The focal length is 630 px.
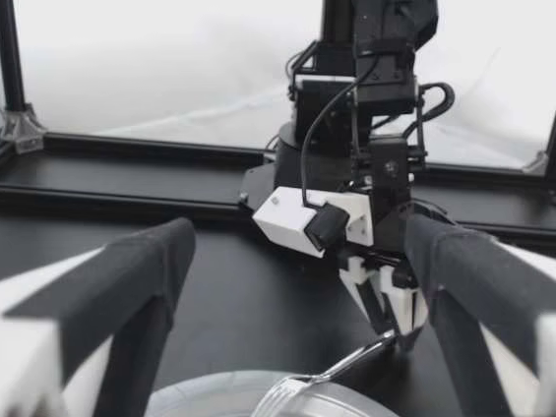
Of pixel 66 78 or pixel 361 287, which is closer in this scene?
pixel 361 287

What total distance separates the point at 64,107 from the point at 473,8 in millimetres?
595

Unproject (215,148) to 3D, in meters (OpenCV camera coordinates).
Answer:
(-0.086, -0.083, 0.866)

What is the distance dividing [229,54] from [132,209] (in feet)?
0.998

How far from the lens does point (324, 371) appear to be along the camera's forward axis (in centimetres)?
51.3

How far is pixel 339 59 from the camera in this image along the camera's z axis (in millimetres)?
618

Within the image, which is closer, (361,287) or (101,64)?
(361,287)

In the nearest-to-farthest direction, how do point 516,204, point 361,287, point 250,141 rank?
1. point 361,287
2. point 516,204
3. point 250,141

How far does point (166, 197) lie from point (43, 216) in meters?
0.137

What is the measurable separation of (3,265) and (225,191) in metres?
0.271

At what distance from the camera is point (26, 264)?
634 millimetres

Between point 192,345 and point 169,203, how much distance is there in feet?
0.763

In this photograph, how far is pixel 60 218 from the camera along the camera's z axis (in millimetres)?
715

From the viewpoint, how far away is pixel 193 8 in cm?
87.4

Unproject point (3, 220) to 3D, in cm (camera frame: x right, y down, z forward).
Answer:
(-30.1, 1.3, 70.4)

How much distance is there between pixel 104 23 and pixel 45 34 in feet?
0.265

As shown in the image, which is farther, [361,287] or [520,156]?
[520,156]

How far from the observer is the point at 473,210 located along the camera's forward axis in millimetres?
779

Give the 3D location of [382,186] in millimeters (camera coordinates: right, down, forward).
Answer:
(73, -16, 437)

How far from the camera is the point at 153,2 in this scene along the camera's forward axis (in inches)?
34.01

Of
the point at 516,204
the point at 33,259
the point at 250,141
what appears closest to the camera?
the point at 33,259

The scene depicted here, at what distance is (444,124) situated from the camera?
0.940m

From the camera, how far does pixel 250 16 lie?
2.912 feet
